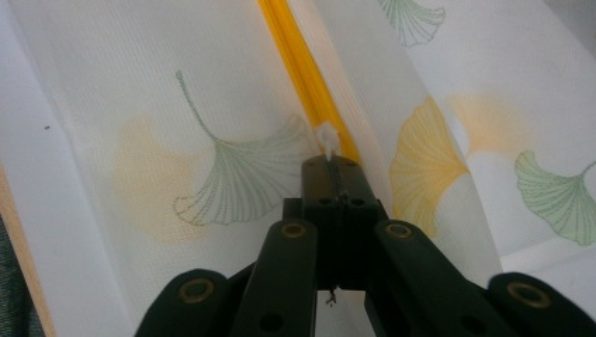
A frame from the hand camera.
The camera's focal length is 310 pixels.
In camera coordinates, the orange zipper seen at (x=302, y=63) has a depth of 0.136 metres.
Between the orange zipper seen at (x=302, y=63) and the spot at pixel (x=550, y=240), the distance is 0.157 metres.
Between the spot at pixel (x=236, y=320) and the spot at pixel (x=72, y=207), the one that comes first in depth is the spot at pixel (x=236, y=320).
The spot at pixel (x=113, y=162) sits 0.128 metres from the camera.
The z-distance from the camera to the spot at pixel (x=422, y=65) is 0.160 metres.
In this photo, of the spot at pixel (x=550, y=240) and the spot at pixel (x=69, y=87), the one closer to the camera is the spot at pixel (x=69, y=87).
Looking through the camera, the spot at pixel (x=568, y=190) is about 0.159 metres away.
